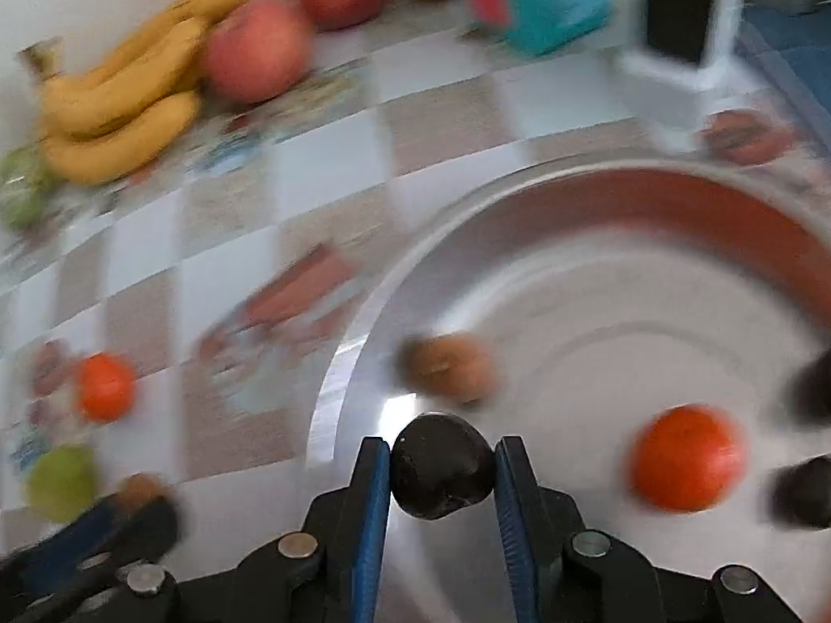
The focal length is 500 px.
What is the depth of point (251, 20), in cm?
25.4
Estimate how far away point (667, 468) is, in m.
0.139
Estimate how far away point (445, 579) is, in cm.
16.6
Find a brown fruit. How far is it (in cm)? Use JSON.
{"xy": [451, 368], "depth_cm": 17.6}
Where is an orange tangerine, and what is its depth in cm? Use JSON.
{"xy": [686, 469], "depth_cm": 13.5}
